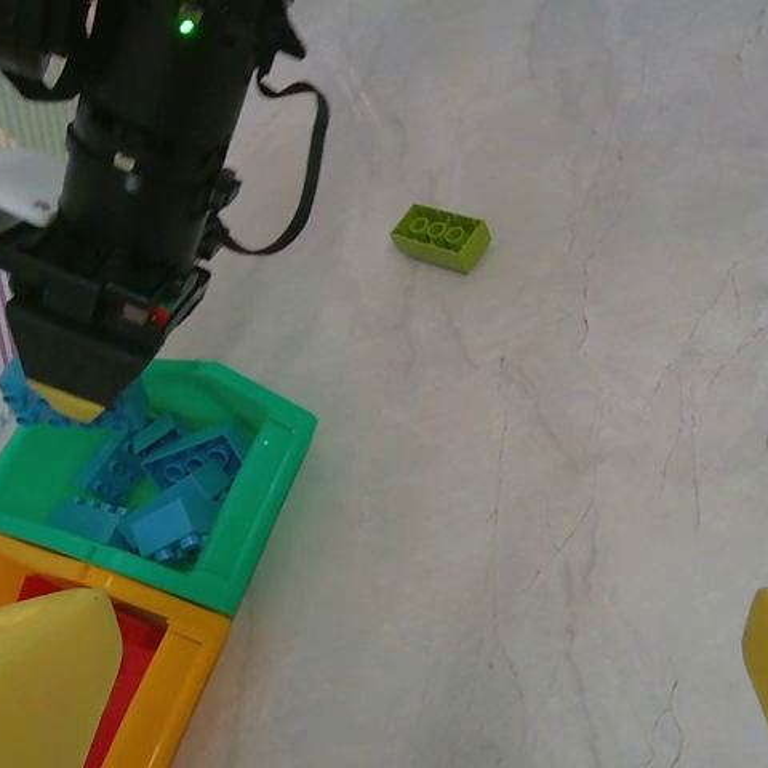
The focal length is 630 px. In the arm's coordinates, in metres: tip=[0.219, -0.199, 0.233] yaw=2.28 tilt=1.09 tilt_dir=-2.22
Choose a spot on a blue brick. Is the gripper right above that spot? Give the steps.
Blue brick: pixel (223, 447)
Where the gripper would land: (624, 743)
Error right in the image ≈ -0.211 m
Error up in the image ≈ 0.167 m
Image right, in the arm's axes = (cos(yaw), sin(yaw)) = (cos(2.28), sin(2.28)) = (-0.651, 0.759)
Image up, in the arm's axes = (-sin(yaw), cos(yaw)) = (-0.759, -0.651)
Move = error right · image right + error up · image up = -0.211 · (-0.651, 0.759) + 0.167 · (-0.759, -0.651) = (0.011, -0.269) m
Target = tip + move = (0.219, -0.199) + (0.011, -0.269) = (0.230, -0.468) m
Length of the move = √(0.011² + (-0.269)²) = 0.269 m
Lined up (within 0.02 m)? 0.269 ≥ 0.02, so no
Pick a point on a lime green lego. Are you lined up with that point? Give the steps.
Lime green lego: pixel (432, 236)
Where the gripper would land: (624, 743)
Error right in the image ≈ -0.071 m
Error up in the image ≈ 0.304 m
Image right, in the arm's axes = (cos(yaw), sin(yaw)) = (cos(2.28), sin(2.28)) = (-0.651, 0.759)
Image up, in the arm's axes = (-sin(yaw), cos(yaw)) = (-0.759, -0.651)
Move = error right · image right + error up · image up = -0.071 · (-0.651, 0.759) + 0.304 · (-0.759, -0.651) = (-0.185, -0.252) m
Target = tip + move = (0.219, -0.199) + (-0.185, -0.252) = (0.034, -0.451) m
Length of the move = √((-0.185)² + (-0.252)²) = 0.313 m
Lined up (within 0.02 m)? 0.313 ≥ 0.02, so no
